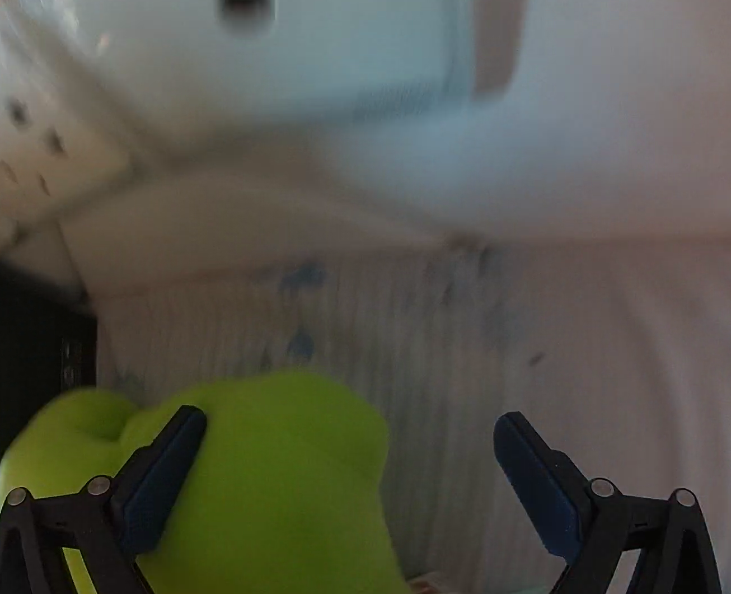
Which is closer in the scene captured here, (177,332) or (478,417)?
(478,417)

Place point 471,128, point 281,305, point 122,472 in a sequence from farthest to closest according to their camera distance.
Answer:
point 281,305 → point 471,128 → point 122,472

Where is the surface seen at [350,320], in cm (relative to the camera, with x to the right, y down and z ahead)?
(-0.7, 1.1, 16.3)

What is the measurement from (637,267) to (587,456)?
0.331 ft

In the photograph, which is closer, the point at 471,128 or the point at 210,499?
the point at 210,499

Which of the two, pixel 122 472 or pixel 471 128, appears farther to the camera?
pixel 471 128

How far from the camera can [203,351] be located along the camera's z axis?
0.173 m

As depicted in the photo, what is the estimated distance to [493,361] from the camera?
14.6cm

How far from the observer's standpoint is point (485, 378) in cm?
14.5

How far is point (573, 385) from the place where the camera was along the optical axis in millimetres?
136

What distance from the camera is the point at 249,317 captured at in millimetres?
173

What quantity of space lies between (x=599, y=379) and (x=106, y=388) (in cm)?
28.9

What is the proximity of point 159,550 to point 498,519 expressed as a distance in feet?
0.450

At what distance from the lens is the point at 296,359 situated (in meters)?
0.162

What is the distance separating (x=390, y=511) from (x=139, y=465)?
0.112 meters

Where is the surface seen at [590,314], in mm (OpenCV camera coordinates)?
(110, 7, 143)

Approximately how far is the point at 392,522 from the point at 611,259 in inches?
6.69

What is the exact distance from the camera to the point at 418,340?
15.5cm

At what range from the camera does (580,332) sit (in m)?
0.142

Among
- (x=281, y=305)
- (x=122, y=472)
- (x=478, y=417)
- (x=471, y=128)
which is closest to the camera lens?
(x=122, y=472)

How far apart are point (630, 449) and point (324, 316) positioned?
0.558 feet

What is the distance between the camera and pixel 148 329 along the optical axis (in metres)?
0.184

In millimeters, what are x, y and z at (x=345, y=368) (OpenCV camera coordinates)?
(-9, 33, 157)
